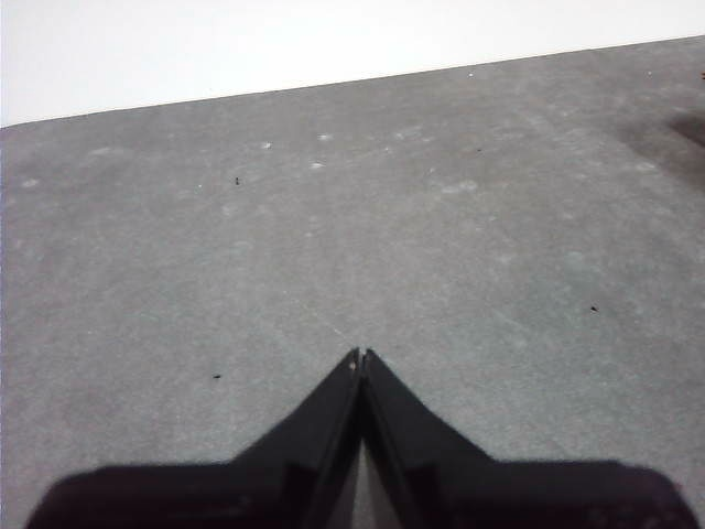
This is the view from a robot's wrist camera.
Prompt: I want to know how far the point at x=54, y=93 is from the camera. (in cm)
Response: 64.1 cm.

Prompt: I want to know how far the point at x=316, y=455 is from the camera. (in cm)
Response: 8.0 cm.

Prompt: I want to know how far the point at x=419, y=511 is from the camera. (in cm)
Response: 6.6 cm.

